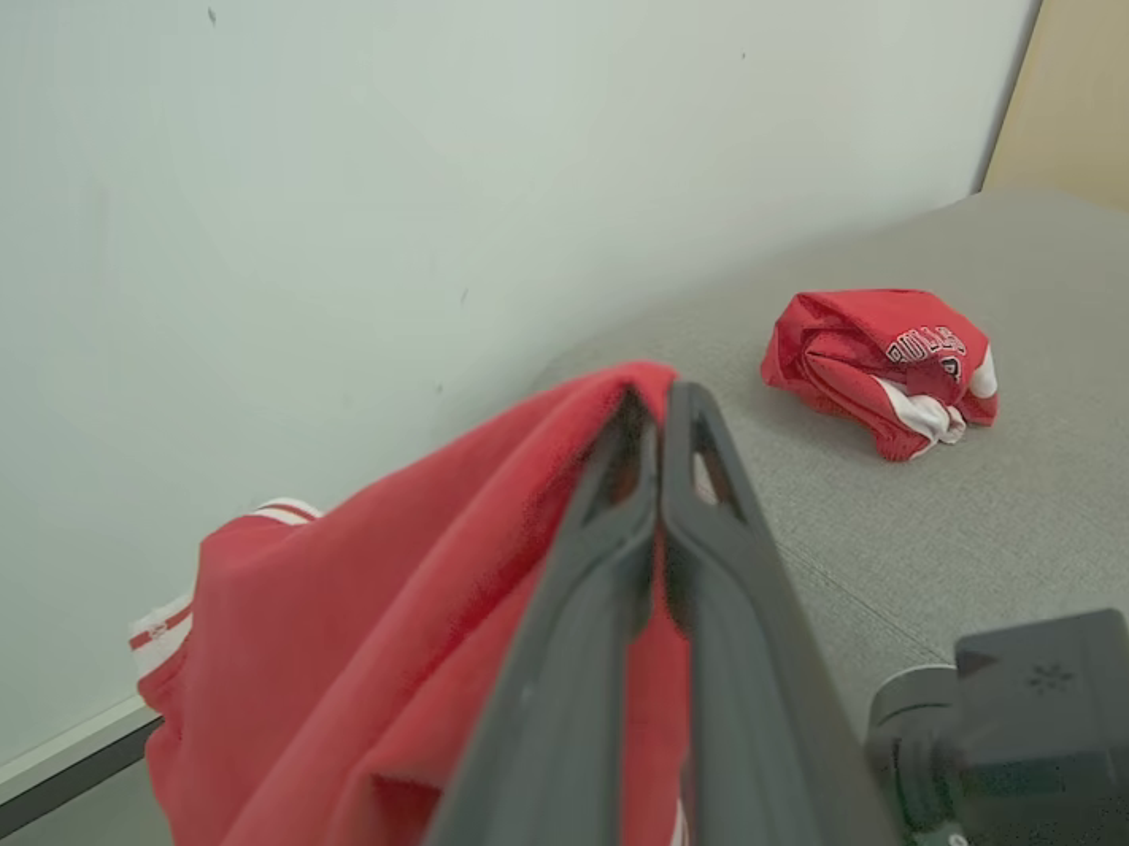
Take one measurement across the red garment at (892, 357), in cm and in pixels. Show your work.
Real size ≈ 11.8 cm
Opposite edges: (855, 418), (932, 295)
Apparent size = √((932 − 855)² + (418 − 295)²) = 145 px
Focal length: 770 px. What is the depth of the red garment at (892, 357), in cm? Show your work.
Depth = focal length × real size / apparent size = 770 × 11.8 / 145 = 62.7 cm
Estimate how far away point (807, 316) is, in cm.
61.2
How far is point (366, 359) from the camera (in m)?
0.713
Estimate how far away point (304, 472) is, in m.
0.710
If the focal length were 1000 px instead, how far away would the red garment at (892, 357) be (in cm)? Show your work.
Depth = focal length × real size / apparent size = 1000 × 11.8 / 145 = 81.4 cm
